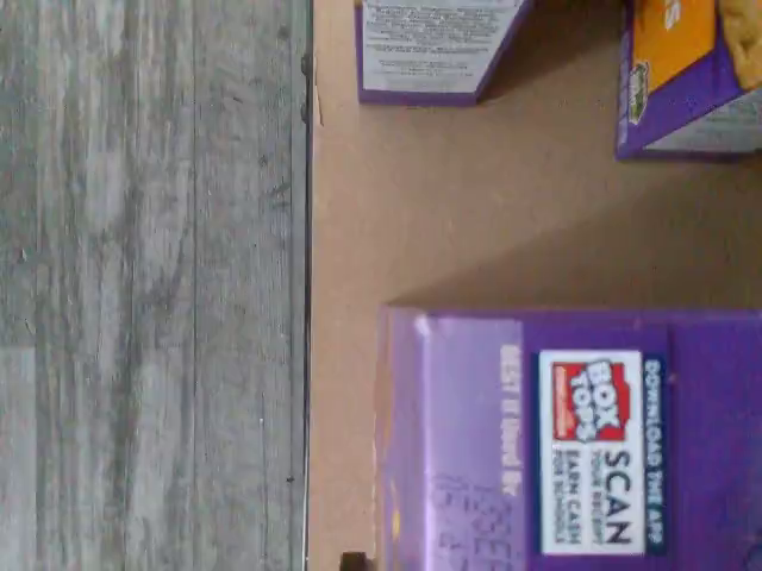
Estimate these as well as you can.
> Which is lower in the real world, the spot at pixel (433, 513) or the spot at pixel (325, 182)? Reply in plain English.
The spot at pixel (325, 182) is lower.
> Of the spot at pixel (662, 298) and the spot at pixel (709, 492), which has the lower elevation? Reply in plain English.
The spot at pixel (662, 298) is lower.
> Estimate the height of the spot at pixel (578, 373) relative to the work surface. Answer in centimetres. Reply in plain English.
Its height is 20.2cm.
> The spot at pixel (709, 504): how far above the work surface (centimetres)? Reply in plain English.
Its height is 20.3cm.
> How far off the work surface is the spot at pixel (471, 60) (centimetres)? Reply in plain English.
Its height is 5.7cm.
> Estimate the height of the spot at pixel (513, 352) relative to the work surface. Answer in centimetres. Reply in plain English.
It's 20.1cm up.
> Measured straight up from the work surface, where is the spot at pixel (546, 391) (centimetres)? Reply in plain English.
Its height is 20.2cm.
